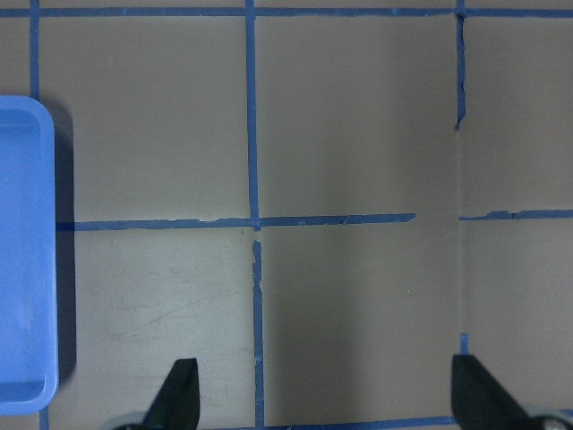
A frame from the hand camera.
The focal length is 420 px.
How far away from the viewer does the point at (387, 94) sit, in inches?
18.9 inches
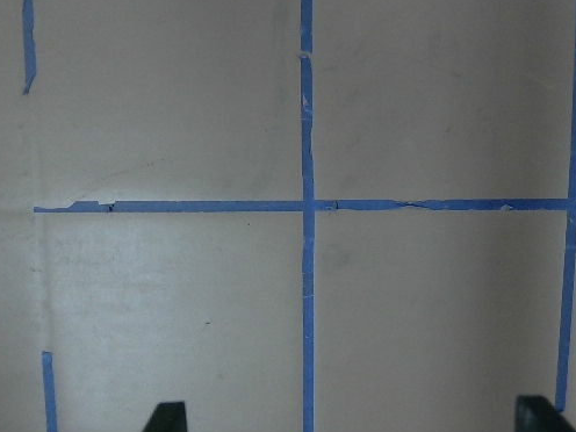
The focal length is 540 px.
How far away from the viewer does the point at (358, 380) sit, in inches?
19.9 inches
